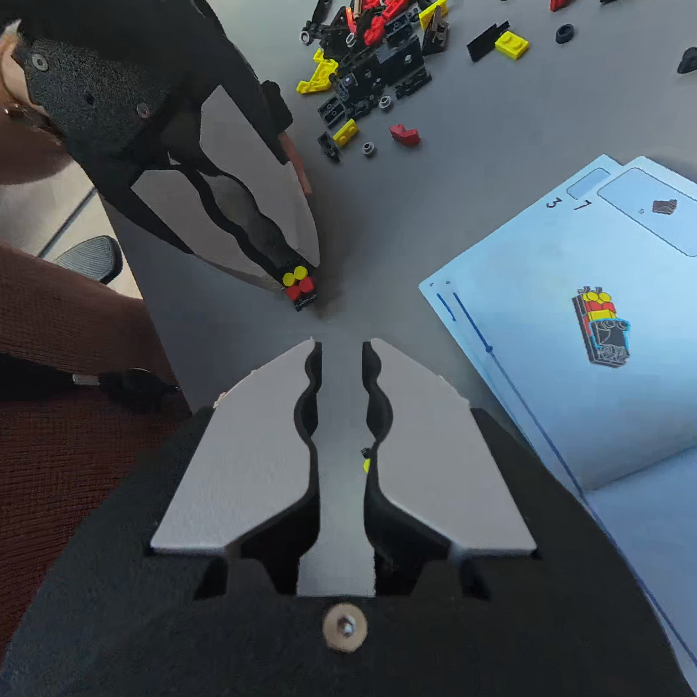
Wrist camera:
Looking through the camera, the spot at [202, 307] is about 0.269 meters away.
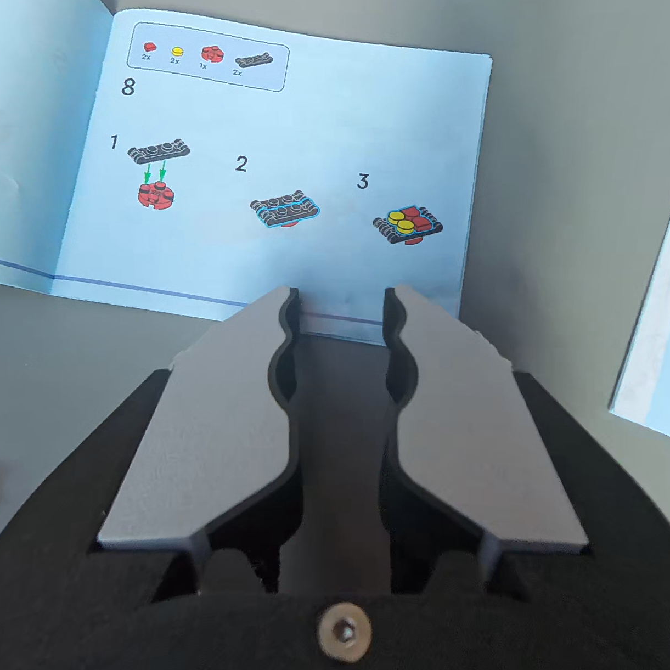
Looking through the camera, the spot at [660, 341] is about 0.140 meters away.
